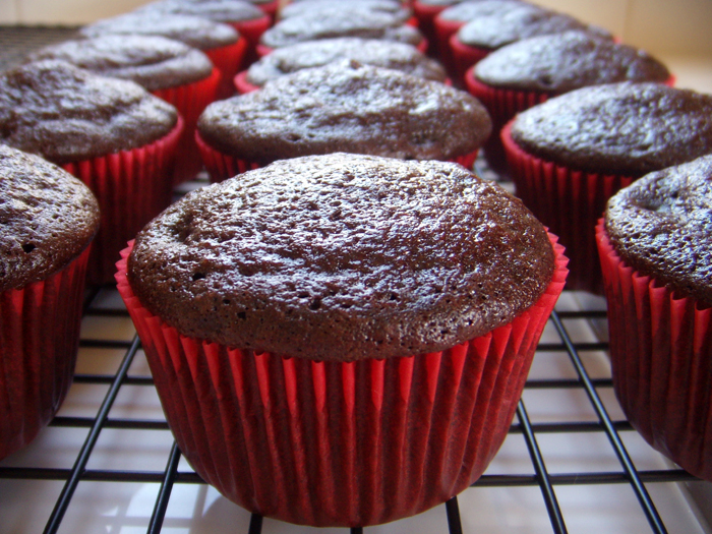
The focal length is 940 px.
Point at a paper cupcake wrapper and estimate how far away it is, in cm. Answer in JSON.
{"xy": [340, 419], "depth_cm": 14.7}
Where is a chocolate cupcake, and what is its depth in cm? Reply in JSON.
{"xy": [343, 331], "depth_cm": 13.8}
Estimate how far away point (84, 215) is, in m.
0.175
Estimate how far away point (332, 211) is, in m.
0.155
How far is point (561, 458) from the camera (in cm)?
17.9
